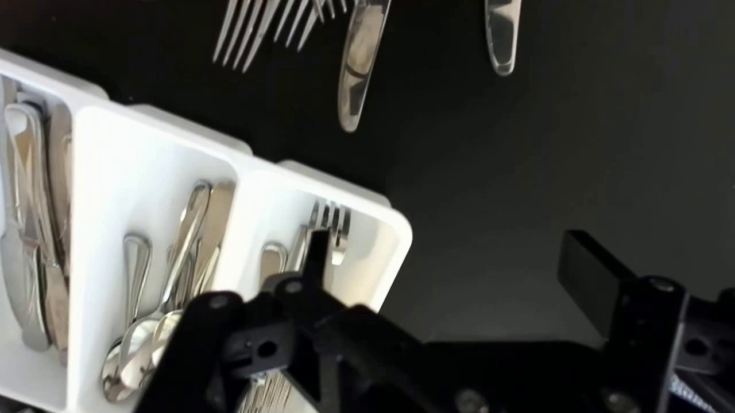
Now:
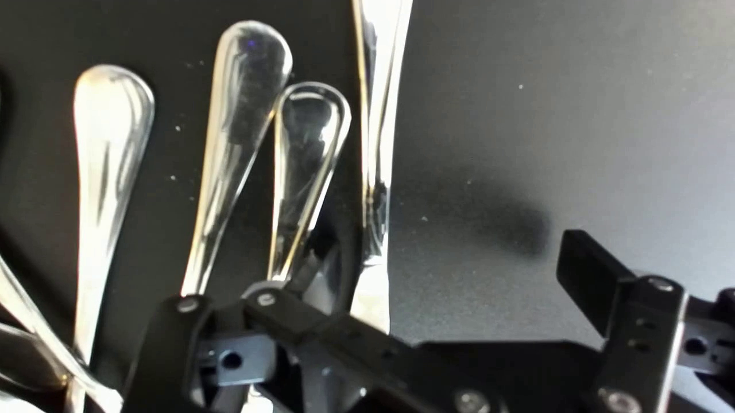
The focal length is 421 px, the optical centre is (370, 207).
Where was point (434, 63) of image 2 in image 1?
out of view
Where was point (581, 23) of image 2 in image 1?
out of view
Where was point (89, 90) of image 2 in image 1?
out of view
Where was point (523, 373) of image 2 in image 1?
on the gripper
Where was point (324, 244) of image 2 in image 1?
moved
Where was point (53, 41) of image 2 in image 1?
out of view
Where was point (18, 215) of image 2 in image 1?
out of view
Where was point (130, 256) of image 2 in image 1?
out of view
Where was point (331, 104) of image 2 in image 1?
out of view
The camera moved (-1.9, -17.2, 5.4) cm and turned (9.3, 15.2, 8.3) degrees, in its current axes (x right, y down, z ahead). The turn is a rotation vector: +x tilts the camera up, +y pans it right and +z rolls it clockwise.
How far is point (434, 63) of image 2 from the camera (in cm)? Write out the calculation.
Same point in image 1: out of view, so can't triangulate
Depth by eye ≈ 13.9 cm
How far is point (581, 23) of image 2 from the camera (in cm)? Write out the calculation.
Same point in image 1: out of view, so can't triangulate
Depth by eye ≈ 14.4 cm
